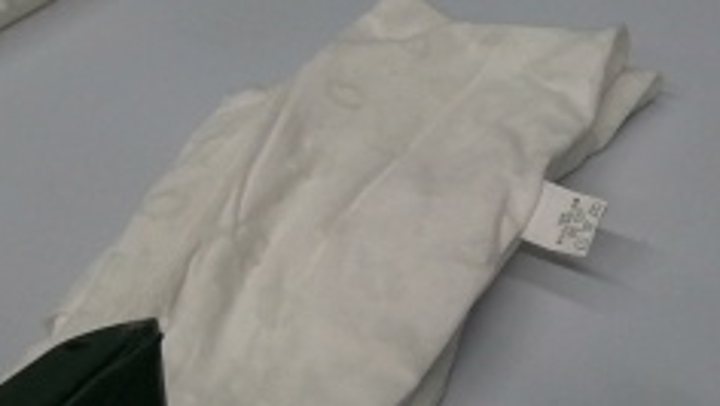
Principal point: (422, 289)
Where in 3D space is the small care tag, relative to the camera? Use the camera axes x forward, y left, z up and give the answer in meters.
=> [0.210, -0.047, 0.022]
